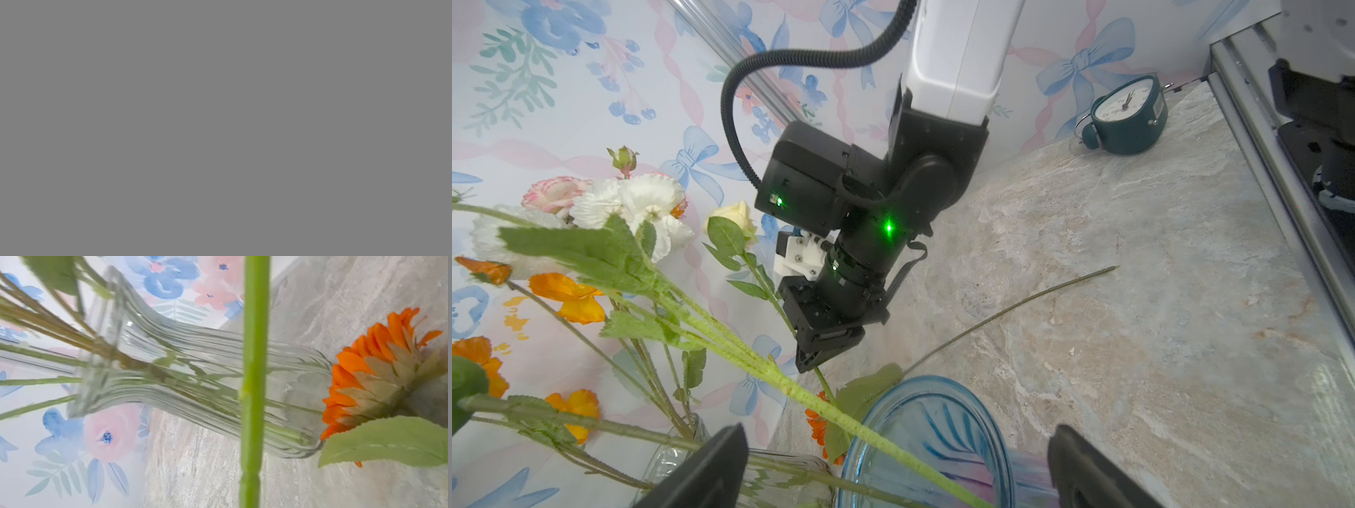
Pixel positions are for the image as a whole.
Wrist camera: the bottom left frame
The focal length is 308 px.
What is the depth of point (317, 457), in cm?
30.3
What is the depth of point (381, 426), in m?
0.186
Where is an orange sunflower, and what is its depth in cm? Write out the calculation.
Position in the image: (376, 378)
Edge pixels: (351, 345), (397, 406)
Apparent size = √((397 − 351)² + (406 − 345)²) = 76 px
Real size ≈ 4.8 cm
Depth = focal length × real size / apparent size = 308 × 4.8 / 76 = 19.5 cm
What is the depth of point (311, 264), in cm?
38.7
